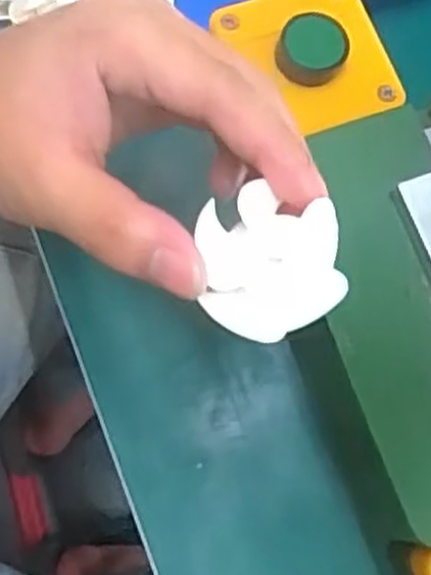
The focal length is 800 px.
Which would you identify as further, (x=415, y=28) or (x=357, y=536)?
(x=415, y=28)

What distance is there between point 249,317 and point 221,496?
0.147 m

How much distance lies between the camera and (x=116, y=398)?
0.352 m

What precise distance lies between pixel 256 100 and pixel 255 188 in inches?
0.99

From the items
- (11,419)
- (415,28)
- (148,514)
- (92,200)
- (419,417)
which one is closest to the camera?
(92,200)

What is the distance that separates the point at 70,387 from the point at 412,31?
556 mm

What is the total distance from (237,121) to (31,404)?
0.687m

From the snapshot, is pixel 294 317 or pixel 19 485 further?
pixel 19 485

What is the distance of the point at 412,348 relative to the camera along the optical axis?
12.11 inches

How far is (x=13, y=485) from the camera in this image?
91.1 centimetres

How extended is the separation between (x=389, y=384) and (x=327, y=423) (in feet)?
0.204

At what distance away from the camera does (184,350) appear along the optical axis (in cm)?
35.6

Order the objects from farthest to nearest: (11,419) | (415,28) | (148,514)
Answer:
1. (11,419)
2. (415,28)
3. (148,514)

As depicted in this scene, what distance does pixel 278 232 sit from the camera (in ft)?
0.735

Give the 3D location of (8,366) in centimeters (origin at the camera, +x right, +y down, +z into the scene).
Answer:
(-14.7, 5.6, 56.0)

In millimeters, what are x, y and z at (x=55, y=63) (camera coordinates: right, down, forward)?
(-46, -65, 225)

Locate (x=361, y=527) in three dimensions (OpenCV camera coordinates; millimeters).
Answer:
(61, 102, 353)

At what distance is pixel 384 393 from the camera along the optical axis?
0.996 ft

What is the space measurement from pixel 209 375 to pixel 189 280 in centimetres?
14.9

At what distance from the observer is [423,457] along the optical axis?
0.302 m

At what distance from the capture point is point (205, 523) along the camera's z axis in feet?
1.137

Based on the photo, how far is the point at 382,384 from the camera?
30.4 cm

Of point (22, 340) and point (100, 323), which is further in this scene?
point (22, 340)
